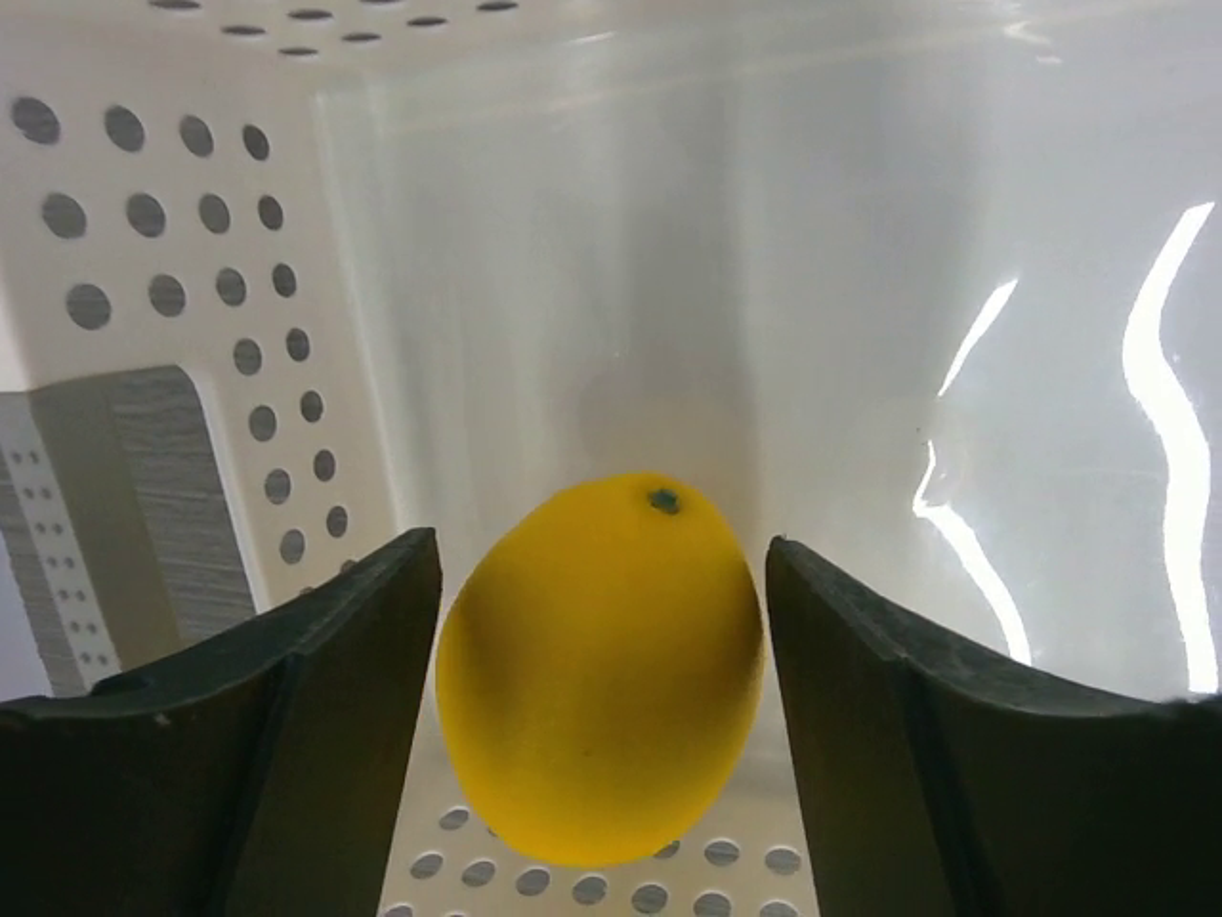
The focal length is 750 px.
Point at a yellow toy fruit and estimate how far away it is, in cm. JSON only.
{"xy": [600, 654], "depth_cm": 12.8}
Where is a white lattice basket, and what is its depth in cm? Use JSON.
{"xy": [464, 256], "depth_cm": 17.9}
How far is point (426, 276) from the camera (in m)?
0.183
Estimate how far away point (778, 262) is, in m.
0.160
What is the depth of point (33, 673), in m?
0.278
